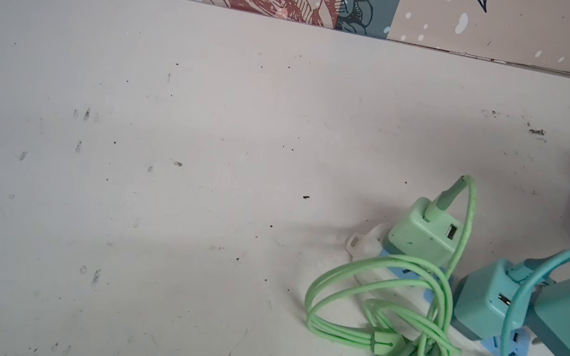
farther from lens, point (132, 259) or point (104, 31) = point (104, 31)
nearer item, point (29, 2) vs point (223, 2) = point (29, 2)
deeper of point (21, 215) and point (527, 242) = point (527, 242)
point (123, 109) z distance from camera (centimeters) = 31.4
straight-line distance point (527, 242) to point (104, 31) (centimeters) = 50.5
